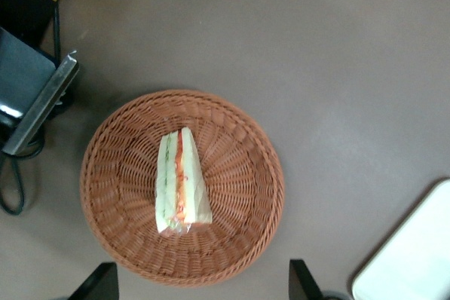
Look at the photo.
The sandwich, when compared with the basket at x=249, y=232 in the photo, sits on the left.
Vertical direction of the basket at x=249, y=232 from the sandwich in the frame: down
